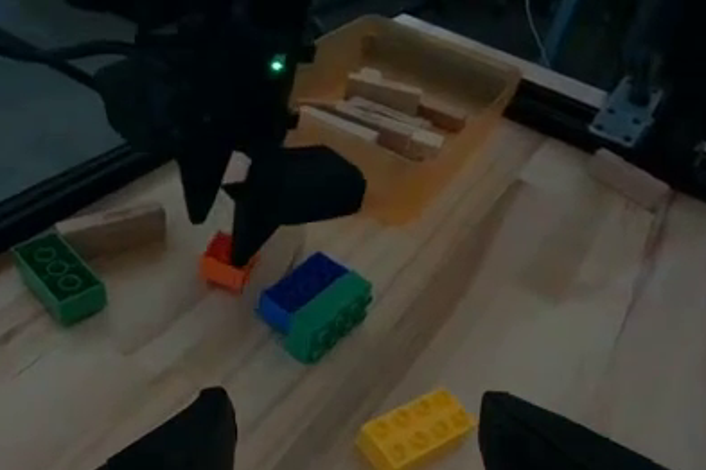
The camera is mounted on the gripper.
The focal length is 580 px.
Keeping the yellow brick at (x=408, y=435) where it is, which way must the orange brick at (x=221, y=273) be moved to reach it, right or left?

right

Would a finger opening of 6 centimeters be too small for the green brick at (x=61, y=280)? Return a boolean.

false

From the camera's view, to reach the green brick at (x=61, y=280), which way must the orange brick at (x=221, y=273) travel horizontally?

left

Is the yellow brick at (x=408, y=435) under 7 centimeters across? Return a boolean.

true

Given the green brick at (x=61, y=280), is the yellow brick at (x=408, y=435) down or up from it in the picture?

down

